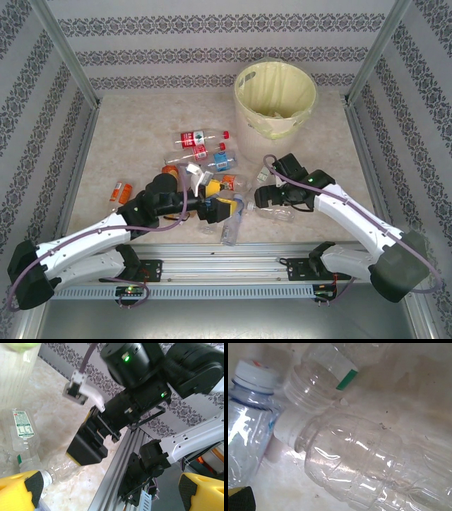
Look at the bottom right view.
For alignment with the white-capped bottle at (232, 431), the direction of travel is left.
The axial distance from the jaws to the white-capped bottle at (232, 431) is 77 millimetres.
